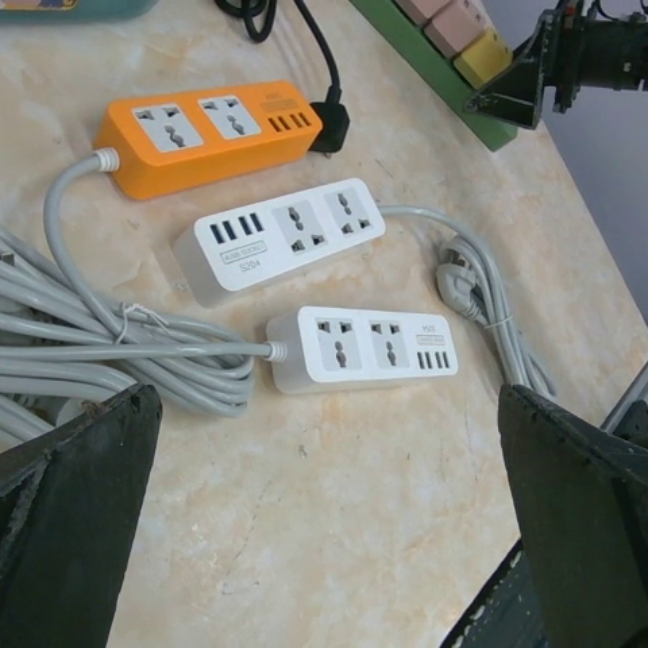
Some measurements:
If the photo were rotated 180 degrees, would the black plug be to the left or right of the orange power strip near (192, 138)?
left
If this image had been mistakenly mirrored left-to-right, on which side of the black plug would the orange power strip near (192, 138) appear, left or right?
right
